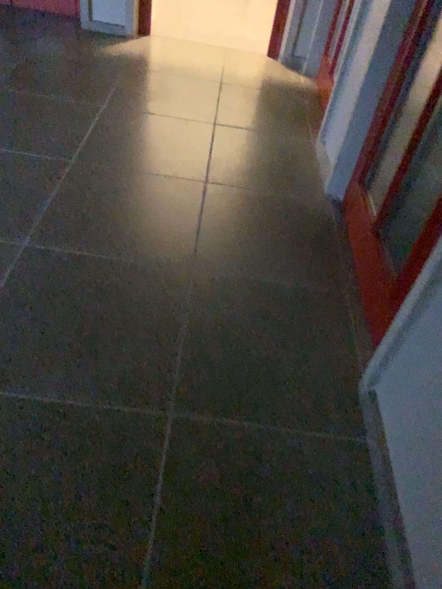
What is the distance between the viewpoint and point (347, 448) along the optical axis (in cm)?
149

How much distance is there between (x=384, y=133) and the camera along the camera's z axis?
7.02 feet

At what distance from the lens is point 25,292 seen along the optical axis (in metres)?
1.77

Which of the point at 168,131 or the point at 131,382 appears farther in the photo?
the point at 168,131

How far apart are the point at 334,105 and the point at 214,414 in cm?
198

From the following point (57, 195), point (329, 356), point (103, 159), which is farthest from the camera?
point (103, 159)

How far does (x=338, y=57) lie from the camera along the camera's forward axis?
2740 millimetres

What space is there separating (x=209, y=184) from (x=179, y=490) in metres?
1.61

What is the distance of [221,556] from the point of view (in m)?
1.22

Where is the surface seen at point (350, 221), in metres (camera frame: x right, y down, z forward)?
(0.59, -0.31, 2.21)

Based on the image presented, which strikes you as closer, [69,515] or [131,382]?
[69,515]

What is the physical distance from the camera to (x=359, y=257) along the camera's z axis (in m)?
2.07

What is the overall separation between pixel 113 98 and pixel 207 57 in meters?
1.25

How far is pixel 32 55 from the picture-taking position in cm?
343

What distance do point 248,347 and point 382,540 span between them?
72 centimetres

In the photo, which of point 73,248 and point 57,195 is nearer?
point 73,248

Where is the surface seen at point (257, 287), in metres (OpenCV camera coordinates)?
(0.15, 0.00, 1.98)

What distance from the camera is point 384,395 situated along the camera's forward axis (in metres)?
1.48

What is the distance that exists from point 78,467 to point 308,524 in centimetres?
64

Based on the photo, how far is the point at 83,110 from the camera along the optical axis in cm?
294

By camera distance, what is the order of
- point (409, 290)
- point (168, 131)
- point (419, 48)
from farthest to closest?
point (168, 131)
point (419, 48)
point (409, 290)

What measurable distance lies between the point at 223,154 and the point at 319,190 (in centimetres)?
59

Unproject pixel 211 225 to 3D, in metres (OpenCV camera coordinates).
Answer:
(-0.04, -0.29, 2.25)
